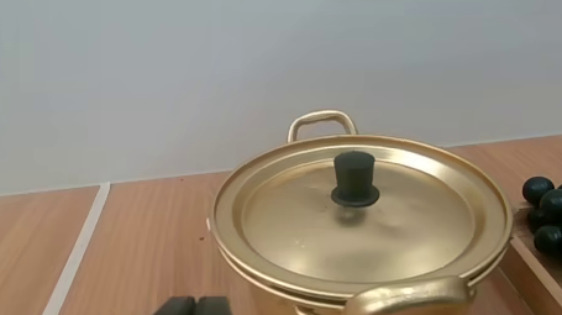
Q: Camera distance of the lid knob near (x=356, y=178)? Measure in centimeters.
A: 26.9 cm
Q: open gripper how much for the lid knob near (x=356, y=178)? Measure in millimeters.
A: 21 mm
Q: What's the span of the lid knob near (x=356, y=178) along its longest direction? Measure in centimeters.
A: 3.2 cm
